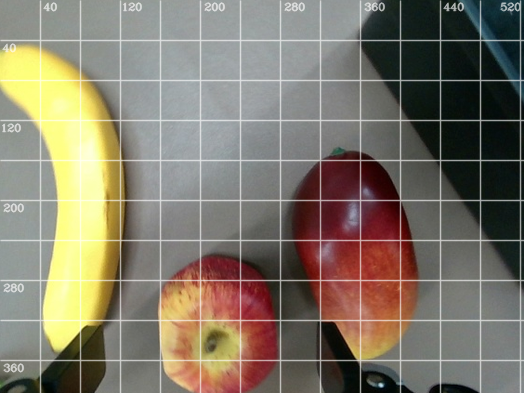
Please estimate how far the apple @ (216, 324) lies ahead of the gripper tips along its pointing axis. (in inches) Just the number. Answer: 0.7
